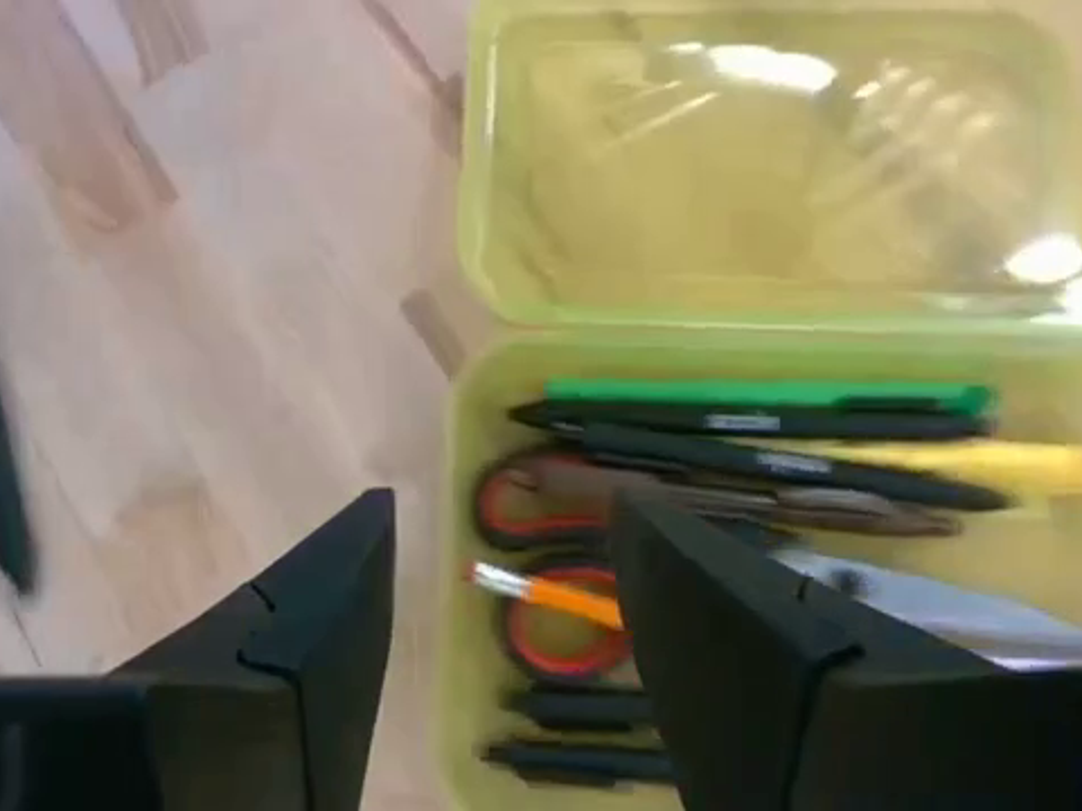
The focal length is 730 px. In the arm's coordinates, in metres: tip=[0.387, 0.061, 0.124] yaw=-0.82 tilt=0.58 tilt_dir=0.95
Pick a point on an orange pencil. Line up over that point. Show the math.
Orange pencil: pixel (530, 589)
Where the gripper would land: (532, 545)
Offset right in the image ≈ -0.001 m
Offset up in the image ≈ -0.013 m
Image right, in the arm's axes = (cos(yaw), sin(yaw)) = (cos(-0.82), sin(-0.82)) = (0.682, -0.731)
Image up, in the arm's axes = (-sin(yaw), cos(yaw)) = (0.731, 0.682)
Move = offset right * image right + offset up * image up = -0.001 * (0.682, -0.731) + (-0.013) * (0.731, 0.682) = (-0.010, -0.008) m
Goal = tip + move = (0.387, 0.061) + (-0.010, -0.008) = (0.377, 0.053) m
Distance to move = sqrt((-0.010)^2 + (-0.008)^2) = 0.013 m
Lined up before the move (within 0.02 m)? 0.013 < 0.02, so yes
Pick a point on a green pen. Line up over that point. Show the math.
Green pen: pixel (956, 397)
Where the gripper would land: (532, 545)
Offset right in the image ≈ 0.136 m
Offset up in the image ≈ 0.048 m
Image right, in the arm's axes = (cos(yaw), sin(yaw)) = (cos(-0.82), sin(-0.82)) = (0.682, -0.731)
Image up, in the arm's axes = (-sin(yaw), cos(yaw)) = (0.731, 0.682)
Move = offset right * image right + offset up * image up = 0.136 * (0.682, -0.731) + 0.048 * (0.731, 0.682) = (0.128, -0.067) m
Goal = tip + move = (0.387, 0.061) + (0.128, -0.067) = (0.515, -0.006) m
Distance to move = sqrt(0.128^2 + (-0.067)^2) = 0.144 m
Lined up before the move (within 0.02 m)? 0.144 >= 0.02, so no
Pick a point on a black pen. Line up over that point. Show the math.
Black pen: pixel (5, 508)
Where the gripper would land: (532, 545)
Offset right in the image ≈ -0.179 m
Offset up in the image ≈ 0.011 m
Image right, in the arm's axes = (cos(yaw), sin(yaw)) = (cos(-0.82), sin(-0.82)) = (0.682, -0.731)
Image up, in the arm's axes = (-sin(yaw), cos(yaw)) = (0.731, 0.682)
Move = offset right * image right + offset up * image up = -0.179 * (0.682, -0.731) + 0.011 * (0.731, 0.682) = (-0.114, 0.138) m
Goal = tip + move = (0.387, 0.061) + (-0.114, 0.138) = (0.273, 0.199) m
Distance to move = sqrt((-0.114)^2 + 0.138^2) = 0.179 m
Lined up before the move (within 0.02 m)? 0.179 >= 0.02, so no
